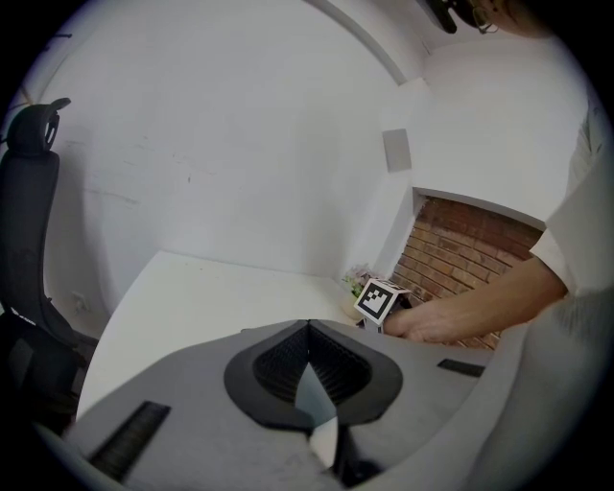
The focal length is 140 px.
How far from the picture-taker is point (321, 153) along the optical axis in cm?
56.4

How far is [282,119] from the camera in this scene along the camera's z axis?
0.44 metres

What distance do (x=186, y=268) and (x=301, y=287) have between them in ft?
1.43

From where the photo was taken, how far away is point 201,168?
0.39m

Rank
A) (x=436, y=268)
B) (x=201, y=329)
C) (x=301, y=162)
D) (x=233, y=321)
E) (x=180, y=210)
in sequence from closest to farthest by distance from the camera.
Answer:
(x=201, y=329)
(x=233, y=321)
(x=180, y=210)
(x=301, y=162)
(x=436, y=268)

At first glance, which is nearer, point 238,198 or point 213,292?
point 213,292

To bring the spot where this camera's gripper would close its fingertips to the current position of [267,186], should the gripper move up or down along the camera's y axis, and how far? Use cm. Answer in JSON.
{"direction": "up", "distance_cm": 27.4}

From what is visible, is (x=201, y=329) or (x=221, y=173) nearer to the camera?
(x=201, y=329)

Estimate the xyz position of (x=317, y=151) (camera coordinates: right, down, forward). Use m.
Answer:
(0.033, -0.394, 0.551)

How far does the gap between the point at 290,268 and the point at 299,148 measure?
53.1 centimetres

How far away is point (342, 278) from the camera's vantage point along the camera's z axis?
0.90 m

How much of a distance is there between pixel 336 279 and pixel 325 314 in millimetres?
401

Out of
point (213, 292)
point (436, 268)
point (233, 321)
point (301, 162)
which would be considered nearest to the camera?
point (233, 321)

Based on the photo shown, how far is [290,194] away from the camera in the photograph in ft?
1.85

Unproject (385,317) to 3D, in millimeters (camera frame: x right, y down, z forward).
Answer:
(133, 129, 221)

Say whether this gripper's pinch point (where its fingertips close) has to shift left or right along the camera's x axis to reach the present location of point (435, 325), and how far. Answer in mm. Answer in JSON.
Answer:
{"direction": "right", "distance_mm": 182}

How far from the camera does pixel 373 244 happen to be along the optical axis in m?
0.78

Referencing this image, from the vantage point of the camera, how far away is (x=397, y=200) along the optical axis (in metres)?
0.71

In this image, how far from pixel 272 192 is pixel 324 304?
1.566 feet

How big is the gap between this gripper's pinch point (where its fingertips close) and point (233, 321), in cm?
28.8

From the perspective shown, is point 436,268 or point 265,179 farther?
point 436,268

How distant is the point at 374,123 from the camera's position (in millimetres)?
624

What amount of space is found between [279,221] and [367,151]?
603 mm

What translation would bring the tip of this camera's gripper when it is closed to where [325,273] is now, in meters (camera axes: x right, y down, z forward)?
(0.086, 0.114, 0.708)

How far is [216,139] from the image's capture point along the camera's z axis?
372mm

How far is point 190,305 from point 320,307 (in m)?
0.41

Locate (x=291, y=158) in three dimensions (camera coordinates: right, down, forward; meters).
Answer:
(-0.071, -0.337, 0.515)
